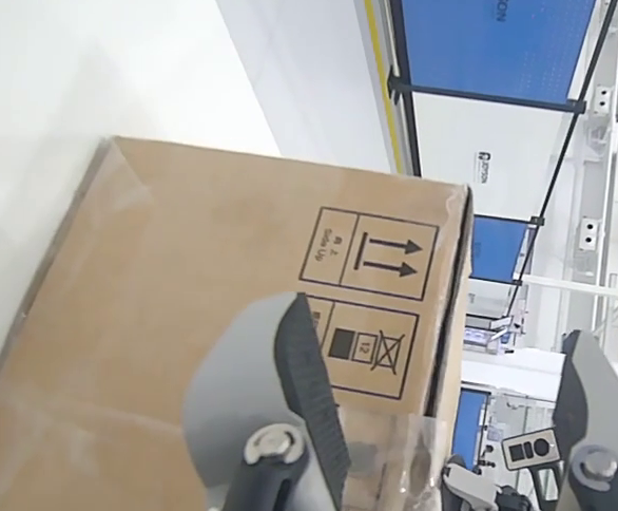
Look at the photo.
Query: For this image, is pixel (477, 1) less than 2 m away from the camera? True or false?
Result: false
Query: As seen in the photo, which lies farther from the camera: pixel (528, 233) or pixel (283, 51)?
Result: pixel (528, 233)
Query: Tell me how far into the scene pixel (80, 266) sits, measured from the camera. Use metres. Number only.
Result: 0.23
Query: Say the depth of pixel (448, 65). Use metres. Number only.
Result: 2.86
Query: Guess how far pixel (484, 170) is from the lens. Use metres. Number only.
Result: 3.61
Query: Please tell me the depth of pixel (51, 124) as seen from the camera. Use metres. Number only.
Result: 0.23
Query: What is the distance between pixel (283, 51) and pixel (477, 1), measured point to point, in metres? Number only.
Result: 1.23
